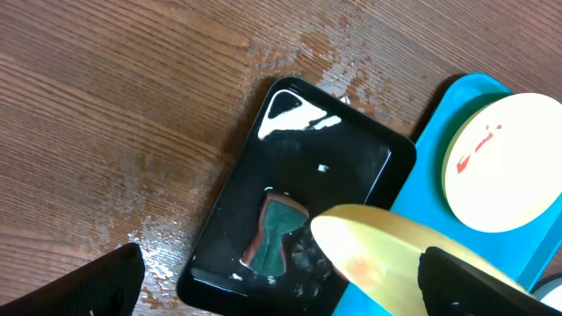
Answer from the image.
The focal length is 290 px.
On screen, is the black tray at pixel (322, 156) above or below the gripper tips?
above
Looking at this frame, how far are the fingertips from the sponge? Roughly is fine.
226 mm
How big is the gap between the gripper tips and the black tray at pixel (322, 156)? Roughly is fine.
255 mm
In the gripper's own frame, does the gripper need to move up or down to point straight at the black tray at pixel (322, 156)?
down
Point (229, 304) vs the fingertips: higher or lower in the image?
lower
